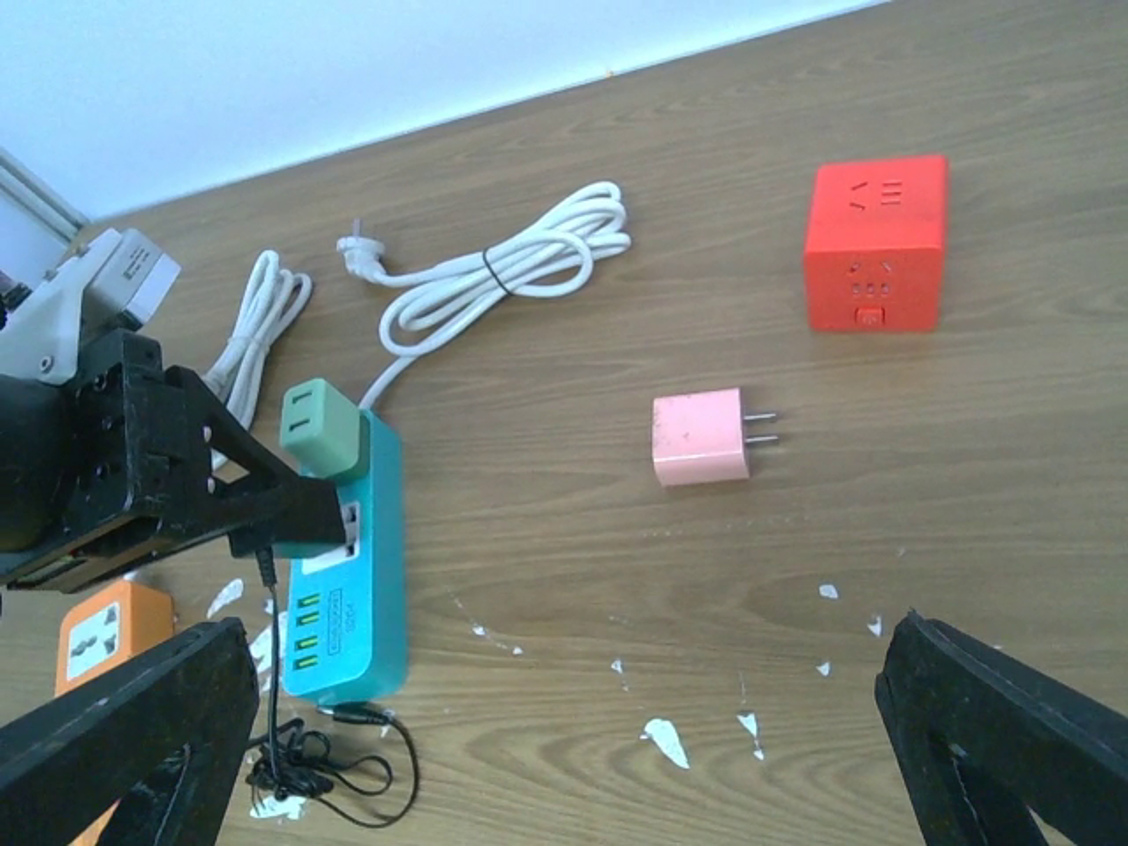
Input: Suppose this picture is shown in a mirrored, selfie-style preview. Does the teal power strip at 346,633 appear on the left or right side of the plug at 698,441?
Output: right
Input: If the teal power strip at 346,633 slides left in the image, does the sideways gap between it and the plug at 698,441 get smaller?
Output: no
